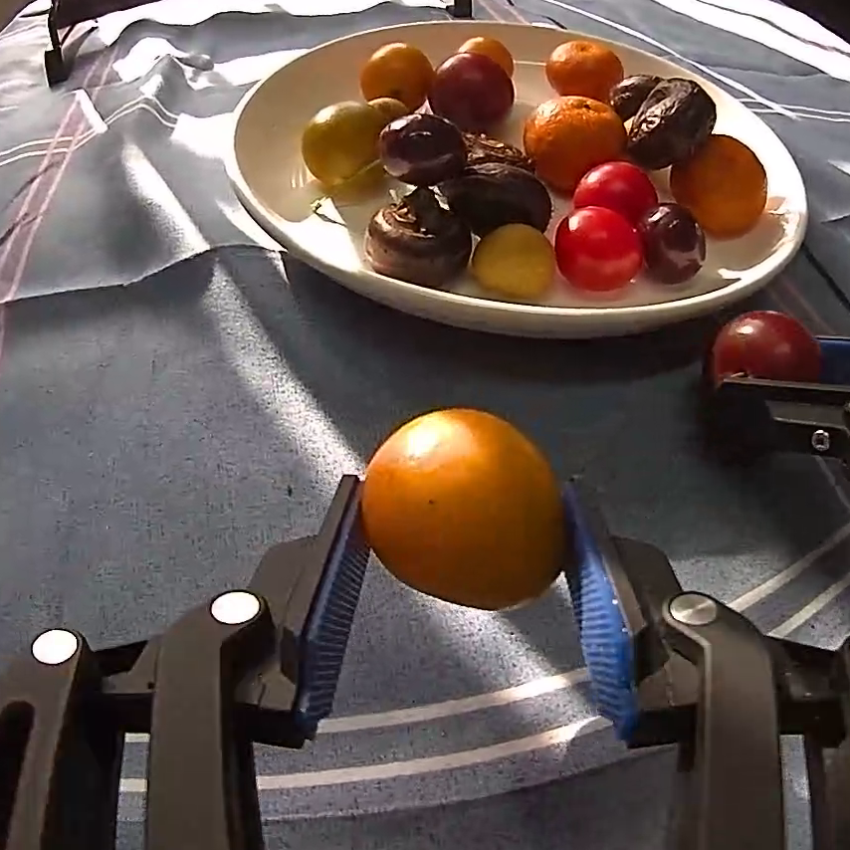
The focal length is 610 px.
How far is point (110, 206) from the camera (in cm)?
24.1
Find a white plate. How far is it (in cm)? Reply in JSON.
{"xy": [778, 246], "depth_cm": 21.2}
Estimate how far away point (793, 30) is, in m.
0.530
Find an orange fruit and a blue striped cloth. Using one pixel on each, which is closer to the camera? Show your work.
Orange fruit: pixel (463, 505), depth ≈ 9.9 cm
Blue striped cloth: pixel (70, 407), depth ≈ 17.5 cm
Depths: 9.9 < 17.5
Answer: orange fruit
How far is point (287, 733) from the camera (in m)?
0.064
